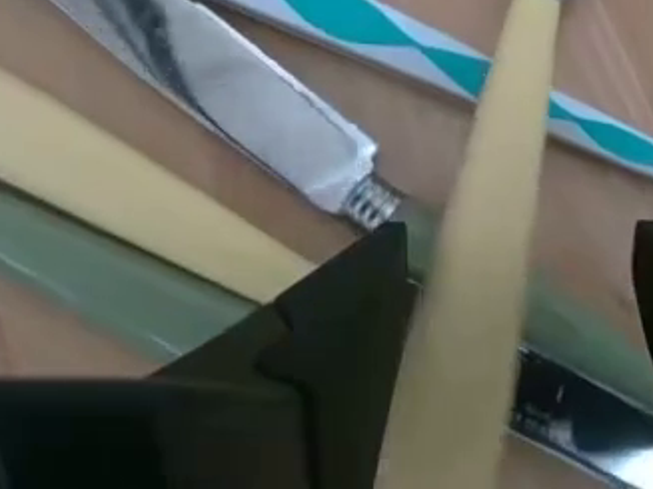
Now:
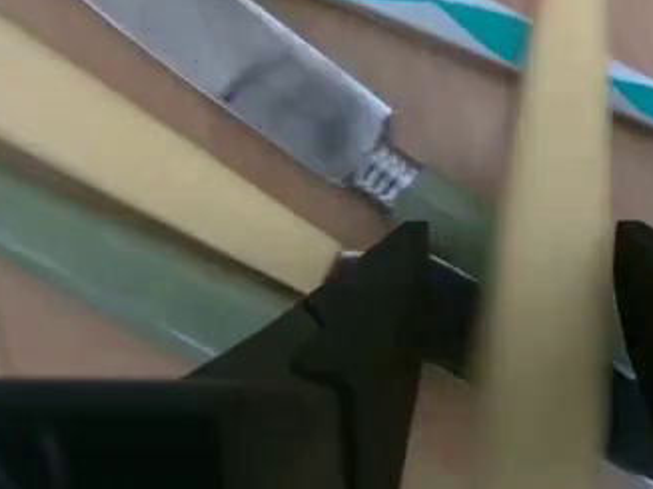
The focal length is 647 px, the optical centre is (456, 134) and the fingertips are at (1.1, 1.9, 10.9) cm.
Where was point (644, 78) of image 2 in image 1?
[605, 118]
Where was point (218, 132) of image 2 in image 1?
[218, 164]
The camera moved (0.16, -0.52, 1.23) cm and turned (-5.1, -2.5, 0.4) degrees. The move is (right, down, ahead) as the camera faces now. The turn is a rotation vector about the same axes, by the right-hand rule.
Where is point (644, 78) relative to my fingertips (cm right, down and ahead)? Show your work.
Same point in image 1: (605, 118)
Lens distortion: small
Without the rotation = (605, 118) rotated by (5.1, 2.5, -0.4) degrees = (636, 58)
Shift in y = 58 - 78 = -20 px
Pixels from centre = 58 - 134 = -76 px
Depth = (focal length * move down - pixels from centre * move ahead) / shift = (647 * (-0.52) - (-76) * 1.23) / (-20) = (-336.44 - (-93.48)) / (-20) = -242.96 / (-20) = 12.1 cm
Right of the camera = (x - centre x) * depth / focal length = (644 - 456) * 12.1 / 647 = 3.5 cm
Down from the camera = (y - centre y) * depth / focal length = (78 - 134) * 12.1 / 647 = -1.0 cm
From the fingertips = (right, down, depth) - fingertips = (3.5, -1.0, 12.1) - (1.1, 1.9, 10.9) = (2.4, -2.9, 1.2) cm
Is that point where the fingertips would close? no
